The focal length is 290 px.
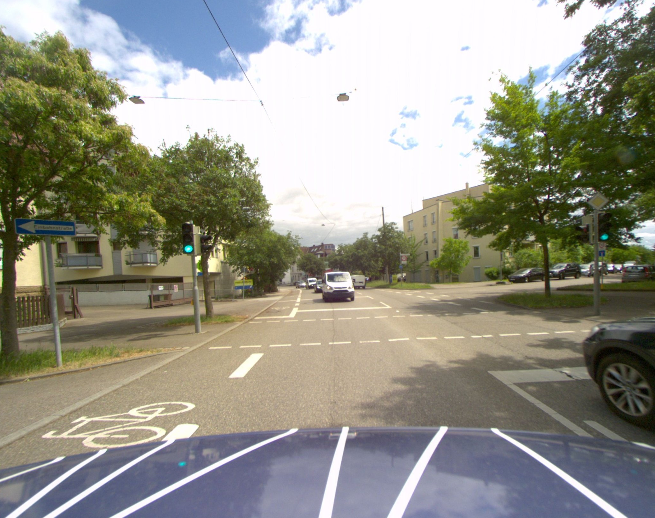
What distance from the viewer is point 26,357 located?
655cm

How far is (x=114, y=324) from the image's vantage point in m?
13.8

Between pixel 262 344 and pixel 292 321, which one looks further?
pixel 292 321

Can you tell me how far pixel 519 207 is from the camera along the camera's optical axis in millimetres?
15113

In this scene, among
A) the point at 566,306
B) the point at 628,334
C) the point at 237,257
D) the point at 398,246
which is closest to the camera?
the point at 628,334

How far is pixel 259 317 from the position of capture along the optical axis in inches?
529

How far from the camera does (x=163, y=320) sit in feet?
47.5

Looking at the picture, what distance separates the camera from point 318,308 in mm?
15881

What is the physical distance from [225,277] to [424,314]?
2775cm

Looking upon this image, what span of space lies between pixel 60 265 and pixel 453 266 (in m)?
38.9

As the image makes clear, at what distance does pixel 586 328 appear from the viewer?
25.4 feet

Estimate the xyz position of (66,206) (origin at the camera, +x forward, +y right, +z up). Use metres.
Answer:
(6.41, -5.27, 1.03)

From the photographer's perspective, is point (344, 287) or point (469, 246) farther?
point (469, 246)

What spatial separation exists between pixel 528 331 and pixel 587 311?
5.07m

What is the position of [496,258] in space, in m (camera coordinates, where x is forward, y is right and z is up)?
(38.87, 23.53, 0.12)

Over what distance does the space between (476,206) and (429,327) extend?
8.33 m

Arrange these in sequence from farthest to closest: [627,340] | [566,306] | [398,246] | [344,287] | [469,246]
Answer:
[469,246] → [398,246] → [344,287] → [566,306] → [627,340]

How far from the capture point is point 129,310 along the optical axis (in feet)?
65.6

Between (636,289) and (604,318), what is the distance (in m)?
11.2

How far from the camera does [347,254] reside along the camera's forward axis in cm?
6002

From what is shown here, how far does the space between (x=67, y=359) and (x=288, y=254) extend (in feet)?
95.9

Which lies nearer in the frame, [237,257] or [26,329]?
[26,329]

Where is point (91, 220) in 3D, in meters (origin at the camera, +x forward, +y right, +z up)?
(7.14, -5.35, 0.85)
